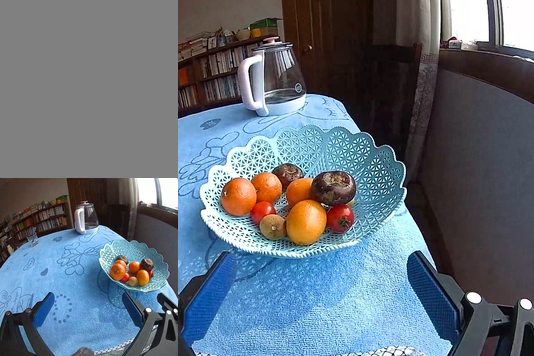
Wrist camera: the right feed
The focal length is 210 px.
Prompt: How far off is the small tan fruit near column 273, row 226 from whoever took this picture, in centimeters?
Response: 18.4

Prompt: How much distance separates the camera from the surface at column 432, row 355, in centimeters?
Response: 10.8

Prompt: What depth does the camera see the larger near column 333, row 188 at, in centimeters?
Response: 19.4

